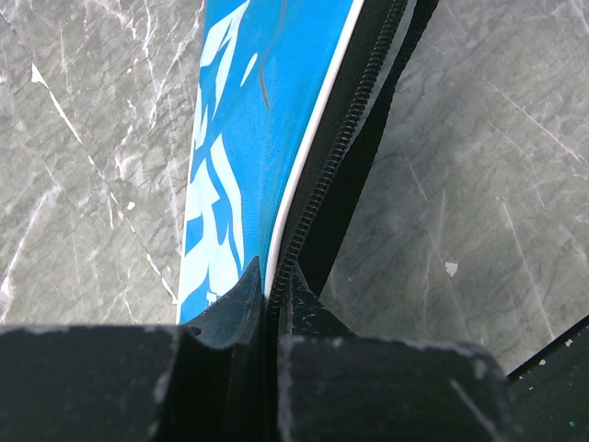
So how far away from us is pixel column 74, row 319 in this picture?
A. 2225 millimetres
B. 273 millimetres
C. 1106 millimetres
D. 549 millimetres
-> B
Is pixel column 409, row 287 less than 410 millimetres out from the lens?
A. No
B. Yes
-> B
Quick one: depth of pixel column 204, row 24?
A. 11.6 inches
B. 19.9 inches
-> A
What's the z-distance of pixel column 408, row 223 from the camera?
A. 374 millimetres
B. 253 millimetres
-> B
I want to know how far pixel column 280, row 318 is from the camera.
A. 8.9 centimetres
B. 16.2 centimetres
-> A
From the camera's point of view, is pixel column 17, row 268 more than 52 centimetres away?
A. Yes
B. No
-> B
